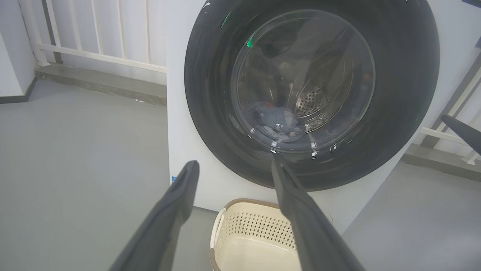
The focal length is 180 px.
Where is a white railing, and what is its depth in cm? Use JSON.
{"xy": [102, 57], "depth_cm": 129.5}
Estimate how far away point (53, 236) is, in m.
0.48
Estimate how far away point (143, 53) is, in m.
1.25
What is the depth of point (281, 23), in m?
0.34
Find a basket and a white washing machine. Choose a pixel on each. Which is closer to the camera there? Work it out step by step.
Basket: pixel (253, 243), depth ≈ 59.7 cm
White washing machine: pixel (303, 78), depth ≈ 39.5 cm
Depths: 39.5 < 59.7
Closer: white washing machine
